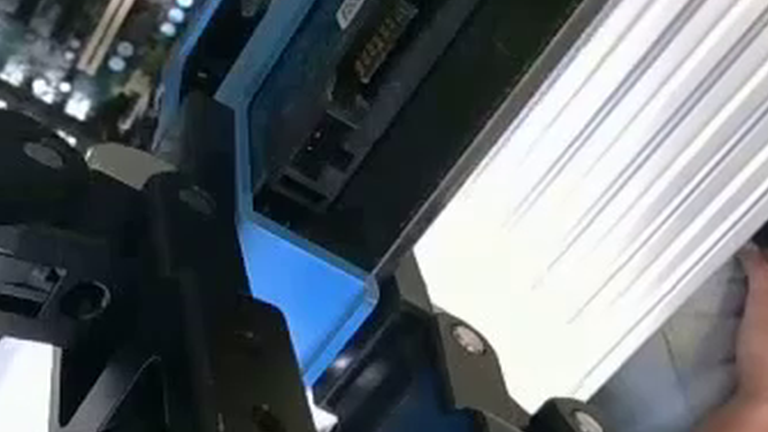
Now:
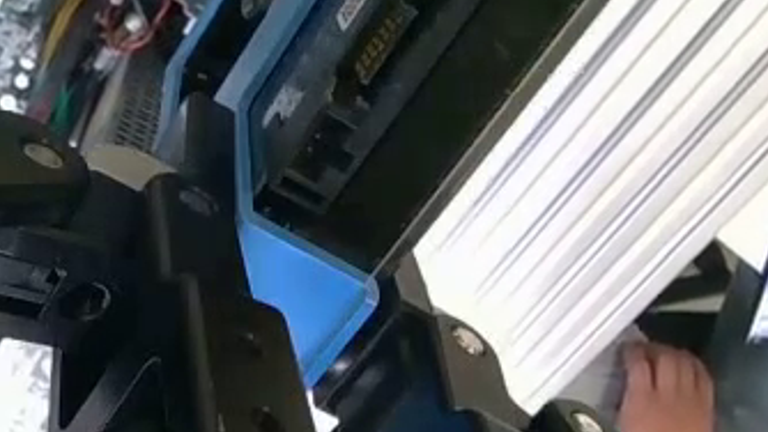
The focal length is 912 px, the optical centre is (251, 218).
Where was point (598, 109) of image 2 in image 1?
out of view
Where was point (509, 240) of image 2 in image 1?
[689, 83]
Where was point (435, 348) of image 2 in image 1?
on the gripper
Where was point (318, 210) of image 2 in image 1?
moved
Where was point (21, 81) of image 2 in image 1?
out of view
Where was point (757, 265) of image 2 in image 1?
out of view
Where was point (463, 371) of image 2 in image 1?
on the gripper
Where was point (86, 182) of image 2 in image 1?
on the gripper
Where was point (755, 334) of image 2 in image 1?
out of view
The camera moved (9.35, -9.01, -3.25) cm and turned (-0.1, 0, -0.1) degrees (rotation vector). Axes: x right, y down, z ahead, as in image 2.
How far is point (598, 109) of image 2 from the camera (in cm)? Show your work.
Same point in image 1: out of view, so can't triangulate
Depth ≈ 50.4 cm
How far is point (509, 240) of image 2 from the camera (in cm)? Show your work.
Same point in image 1: (689, 83)
Lens distortion: small
With the camera's turn undone = (689, 83) rotated by (0.1, 0, 0.1) degrees = (689, 82)
Shift in x = 689 - 509 = 180 px
Pixels from centre = 689 - 251 = 438 px
Depth = (focal length × move right - pixels from centre × move ahead) / shift = (912 × 9.35 - 438 × (-3.25)) / 180 = (8527.2 - (-1423.5)) / 180 = 9950.7 / 180 = 55.3 cm
